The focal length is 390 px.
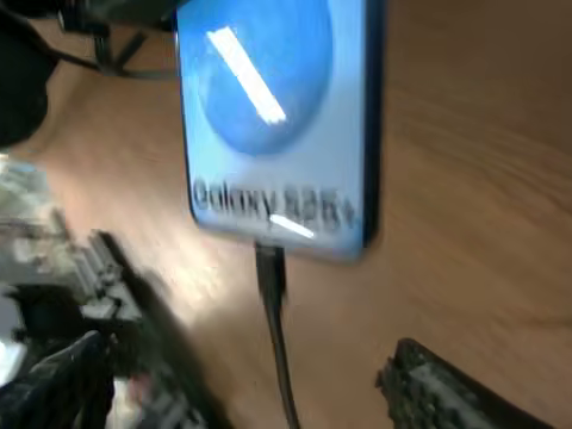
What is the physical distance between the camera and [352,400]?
0.318 metres

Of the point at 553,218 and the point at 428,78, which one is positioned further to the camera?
the point at 428,78

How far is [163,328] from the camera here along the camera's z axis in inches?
17.34

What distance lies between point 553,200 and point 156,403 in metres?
0.379

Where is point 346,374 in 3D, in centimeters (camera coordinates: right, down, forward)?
(4.9, 13.3, 32.6)

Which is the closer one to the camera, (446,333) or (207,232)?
(446,333)

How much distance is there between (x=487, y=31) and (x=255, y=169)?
0.318 metres

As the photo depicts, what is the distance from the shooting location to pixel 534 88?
12.32 inches

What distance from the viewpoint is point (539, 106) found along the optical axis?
0.307m

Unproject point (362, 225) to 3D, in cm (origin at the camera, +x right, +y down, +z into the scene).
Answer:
(2.1, 0.3, 10.7)

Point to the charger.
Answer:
(275, 328)

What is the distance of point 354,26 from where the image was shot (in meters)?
0.097

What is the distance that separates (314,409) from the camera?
33.2 cm

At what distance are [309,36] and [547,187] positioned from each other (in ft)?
0.855

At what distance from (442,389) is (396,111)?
330 millimetres

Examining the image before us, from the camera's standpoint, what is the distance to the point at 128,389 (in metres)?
0.392

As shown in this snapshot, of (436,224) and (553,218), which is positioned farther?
(436,224)

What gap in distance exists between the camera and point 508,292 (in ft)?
0.936
